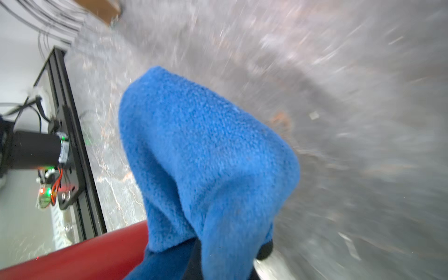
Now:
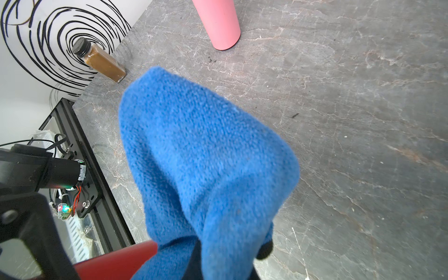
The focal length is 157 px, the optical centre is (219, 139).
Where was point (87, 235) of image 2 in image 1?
[67, 235]
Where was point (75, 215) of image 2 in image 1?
[56, 205]
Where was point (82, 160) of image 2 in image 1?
[66, 135]
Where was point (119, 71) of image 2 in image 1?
[112, 8]
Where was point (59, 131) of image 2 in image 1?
[50, 90]
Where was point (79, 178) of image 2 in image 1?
[60, 160]
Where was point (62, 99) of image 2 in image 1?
[54, 48]
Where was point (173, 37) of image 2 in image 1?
out of view
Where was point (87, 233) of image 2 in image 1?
[67, 233]
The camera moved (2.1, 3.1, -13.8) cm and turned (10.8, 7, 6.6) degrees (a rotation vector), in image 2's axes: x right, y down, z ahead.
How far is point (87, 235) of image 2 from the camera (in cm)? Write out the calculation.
Same point in image 1: (67, 235)
Lens distortion: small, but non-square pixels can throw off triangulation
Estimated depth ~ 33.5 cm
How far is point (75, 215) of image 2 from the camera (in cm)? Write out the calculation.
Same point in image 1: (56, 205)
Lens distortion: small, but non-square pixels can throw off triangulation
Estimated depth ~ 36.4 cm
